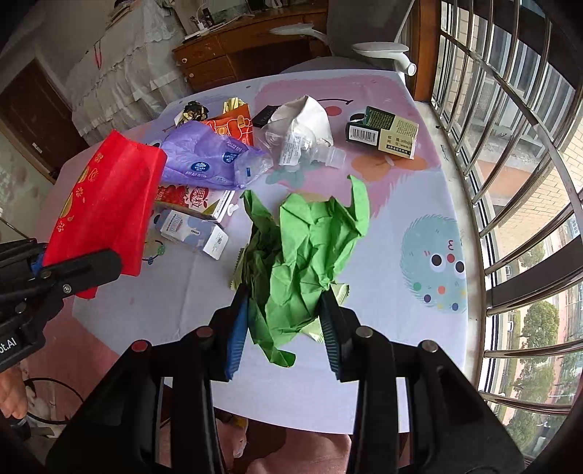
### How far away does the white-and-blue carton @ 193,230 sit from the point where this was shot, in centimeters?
25.8

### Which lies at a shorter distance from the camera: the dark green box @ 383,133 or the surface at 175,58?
dark green box @ 383,133

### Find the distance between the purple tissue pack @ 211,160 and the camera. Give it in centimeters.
28.6

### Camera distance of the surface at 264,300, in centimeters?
9.6

